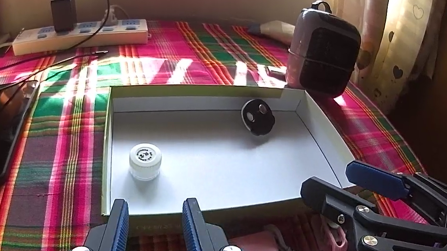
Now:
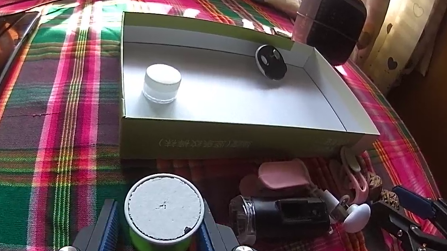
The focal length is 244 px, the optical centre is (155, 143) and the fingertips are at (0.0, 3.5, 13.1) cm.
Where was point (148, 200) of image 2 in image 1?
out of view
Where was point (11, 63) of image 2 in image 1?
[16, 141]
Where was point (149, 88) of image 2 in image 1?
[133, 170]
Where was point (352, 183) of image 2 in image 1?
[329, 240]
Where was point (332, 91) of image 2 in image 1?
[323, 135]
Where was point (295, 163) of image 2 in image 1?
[268, 233]
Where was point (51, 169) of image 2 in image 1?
[55, 245]
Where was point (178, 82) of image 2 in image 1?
[158, 162]
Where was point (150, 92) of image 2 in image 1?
[134, 172]
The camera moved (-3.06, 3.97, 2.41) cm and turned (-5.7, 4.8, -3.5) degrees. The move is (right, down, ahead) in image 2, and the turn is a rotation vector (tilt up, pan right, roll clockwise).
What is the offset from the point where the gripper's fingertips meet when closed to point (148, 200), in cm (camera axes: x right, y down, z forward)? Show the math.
In image 1: out of view, so can't triangulate
Depth ≈ 10.3 cm
Right of the camera = (x − centre x) × depth / focal length = (148 − 155) × 10.3 / 244 = -0.3 cm
Down from the camera = (y − centre y) × depth / focal length = (200 − 143) × 10.3 / 244 = 2.4 cm
From the fingertips = (right, down, depth) − fingertips = (-0.3, 2.4, 10.3) − (0.0, 3.5, 13.1) = (-0.3, -1.1, -2.8) cm
If I closed now, would that point be between the fingertips? maybe
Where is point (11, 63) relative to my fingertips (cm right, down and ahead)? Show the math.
In image 1: (16, 141)
Lens distortion: too large to triangulate
Depth ≈ 18.1 cm
Right of the camera ≈ -12.7 cm
Down from the camera ≈ -7.1 cm
From the fingertips = (right, down, depth) − fingertips = (-12.7, -7.1, 18.1) − (0.0, 3.5, 13.1) = (-12.7, -10.6, 5.0) cm
If I closed now, would that point be between the fingertips? no
